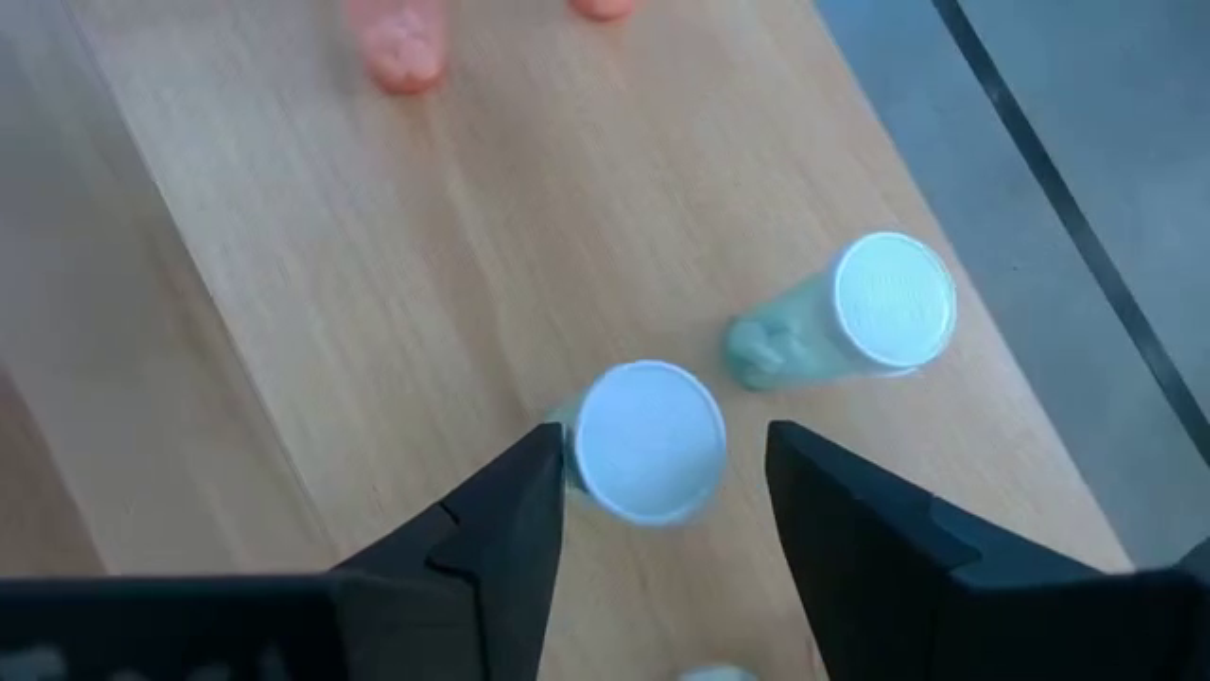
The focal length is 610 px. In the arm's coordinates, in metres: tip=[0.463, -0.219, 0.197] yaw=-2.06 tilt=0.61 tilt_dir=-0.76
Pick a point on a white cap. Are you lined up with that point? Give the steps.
White cap: at (649, 441)
Where the gripper would land if it went straight down: (676, 446)
Error right in the image ≈ -0.007 m
Error up in the image ≈ 0.001 m
Image right, in the arm's axes = (cos(yaw), sin(yaw)) = (cos(-2.06), sin(-2.06)) = (-0.470, -0.883)
Image up, in the arm's axes = (-sin(yaw), cos(yaw)) = (0.883, -0.470)
Move = error right · image right + error up · image up = -0.007 · (-0.470, -0.883) + 0.001 · (0.883, -0.470) = (0.004, 0.006) m
Target = tip + move = (0.463, -0.219) + (0.004, 0.006) = (0.467, -0.213) m
Length of the move = √(0.004² + 0.006²) = 0.007 m
Lined up (within 0.02 m)? 0.007 < 0.02, so yes
